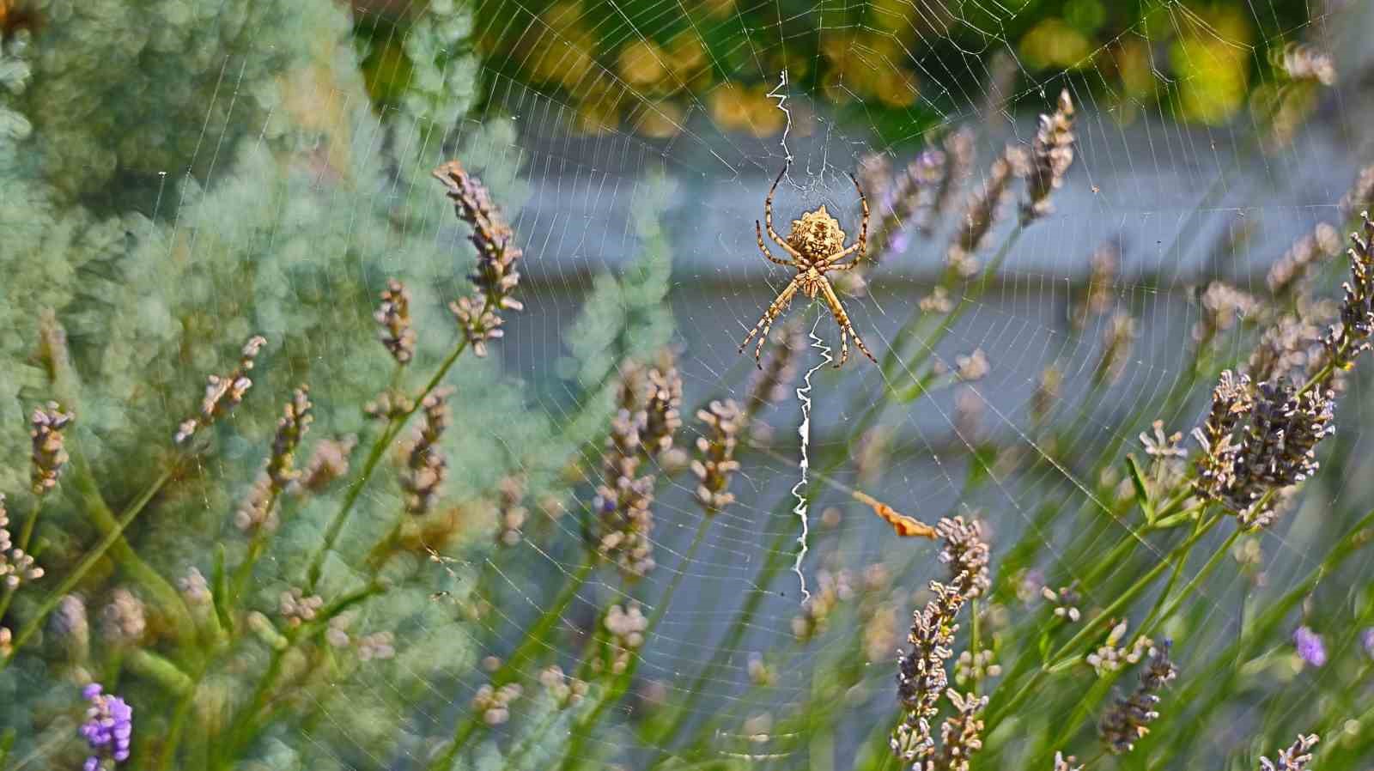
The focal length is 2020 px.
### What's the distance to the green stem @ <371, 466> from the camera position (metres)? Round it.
0.45 metres

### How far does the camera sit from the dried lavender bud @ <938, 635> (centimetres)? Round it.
41 centimetres

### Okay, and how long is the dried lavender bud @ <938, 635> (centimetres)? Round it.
5 centimetres

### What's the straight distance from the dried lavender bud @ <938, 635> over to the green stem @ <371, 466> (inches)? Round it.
5 inches

